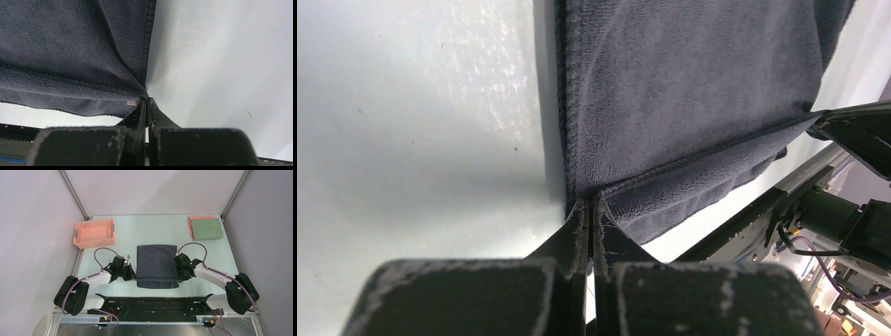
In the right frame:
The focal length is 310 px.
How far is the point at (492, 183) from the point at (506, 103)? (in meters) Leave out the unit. 0.032
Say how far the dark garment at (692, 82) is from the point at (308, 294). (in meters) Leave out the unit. 0.190
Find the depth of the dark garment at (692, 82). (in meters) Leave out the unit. 0.178
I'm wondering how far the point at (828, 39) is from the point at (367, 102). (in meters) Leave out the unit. 0.335
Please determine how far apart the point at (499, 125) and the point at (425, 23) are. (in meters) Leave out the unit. 0.040
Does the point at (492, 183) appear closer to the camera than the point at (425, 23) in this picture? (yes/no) No.
